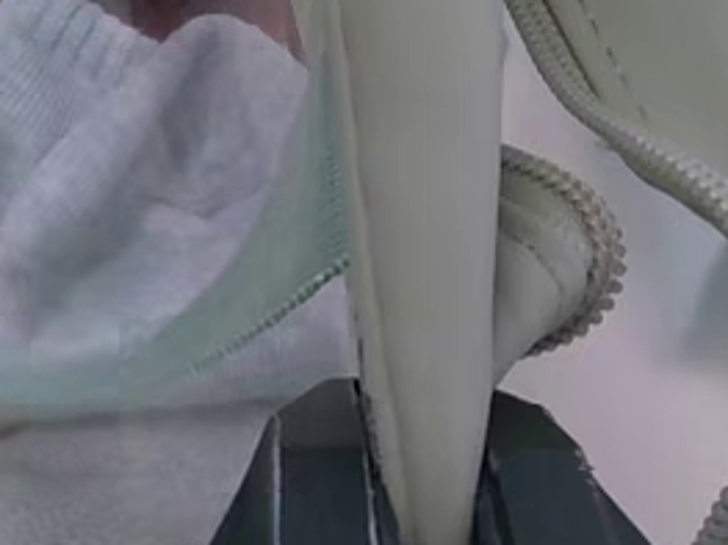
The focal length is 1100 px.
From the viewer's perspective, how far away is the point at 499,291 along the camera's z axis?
87mm

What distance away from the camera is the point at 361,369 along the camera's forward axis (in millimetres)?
75

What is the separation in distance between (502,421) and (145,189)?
0.360ft

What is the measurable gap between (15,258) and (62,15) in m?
0.040

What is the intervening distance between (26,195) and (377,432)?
0.383ft

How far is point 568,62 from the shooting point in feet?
0.398

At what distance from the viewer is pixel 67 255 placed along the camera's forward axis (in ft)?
0.567

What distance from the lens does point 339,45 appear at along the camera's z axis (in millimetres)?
81

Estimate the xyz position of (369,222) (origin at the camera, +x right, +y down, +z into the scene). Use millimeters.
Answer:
(0, -3, 77)

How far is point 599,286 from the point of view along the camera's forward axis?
98 millimetres

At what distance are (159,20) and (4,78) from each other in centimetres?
2.7

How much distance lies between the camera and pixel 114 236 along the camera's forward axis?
17.3cm

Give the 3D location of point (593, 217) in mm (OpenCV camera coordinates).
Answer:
(20, -5, 97)

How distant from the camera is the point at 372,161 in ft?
0.258

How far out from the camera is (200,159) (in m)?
0.174

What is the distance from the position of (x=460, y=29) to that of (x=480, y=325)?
0.023 metres

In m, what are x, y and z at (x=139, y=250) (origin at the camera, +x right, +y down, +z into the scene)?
(-0.036, -0.003, 0.173)
